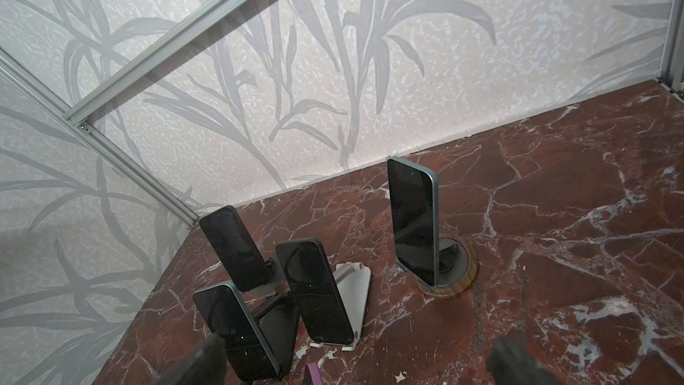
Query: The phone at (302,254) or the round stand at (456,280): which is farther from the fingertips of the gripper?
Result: round stand
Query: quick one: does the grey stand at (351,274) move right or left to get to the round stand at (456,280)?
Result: right
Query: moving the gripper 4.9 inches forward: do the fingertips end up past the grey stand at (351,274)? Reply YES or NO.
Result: NO.
